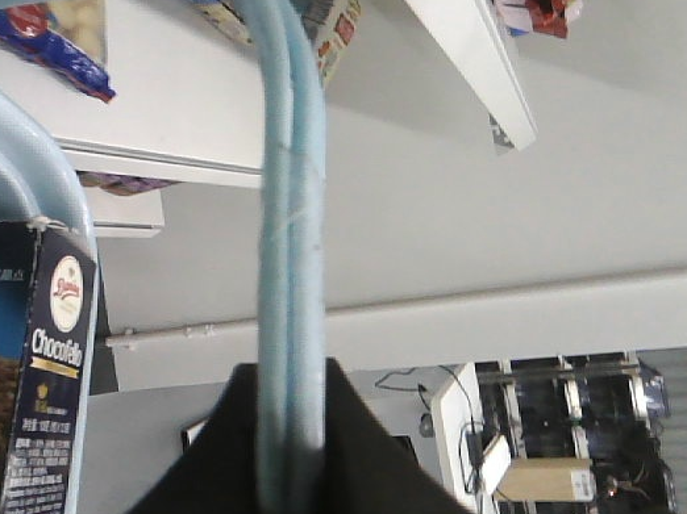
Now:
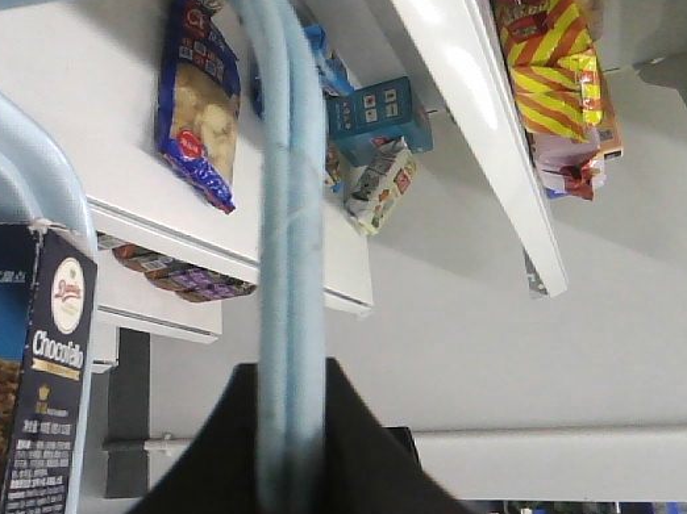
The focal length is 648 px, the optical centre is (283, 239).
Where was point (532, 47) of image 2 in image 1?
out of view
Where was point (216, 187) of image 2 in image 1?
[82, 69]
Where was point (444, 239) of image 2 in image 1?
[400, 92]
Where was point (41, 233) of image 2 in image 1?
moved
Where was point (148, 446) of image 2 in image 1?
[110, 342]
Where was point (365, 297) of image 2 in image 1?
hidden
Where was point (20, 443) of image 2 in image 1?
moved
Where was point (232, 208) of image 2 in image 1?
[111, 94]
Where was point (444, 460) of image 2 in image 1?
[412, 330]
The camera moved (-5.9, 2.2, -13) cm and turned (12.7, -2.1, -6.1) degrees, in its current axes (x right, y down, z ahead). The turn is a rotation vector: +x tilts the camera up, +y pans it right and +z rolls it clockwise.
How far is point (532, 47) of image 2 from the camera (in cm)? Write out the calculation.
Match in image 1: out of view, so can't triangulate
Depth ≈ 47.9 cm
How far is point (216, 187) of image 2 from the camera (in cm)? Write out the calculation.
Match in image 1: (82, 69)
Lens distortion: small
With the camera's turn undone = (82, 69) rotated by (-12.7, 2.1, 6.1) degrees = (125, 199)
Disparity in x = 125 − 216 = -91 px
Pixels from centre = 125 − 283 = -158 px
Depth = (focal length × move right − pixels from centre × move ahead) ÷ disparity = (648 × (-5.9) − (-158) × (-13)) ÷ (-91) = (-3823.2 − 2054) ÷ (-91) = -5877.2 ÷ (-91) = 64.6 cm
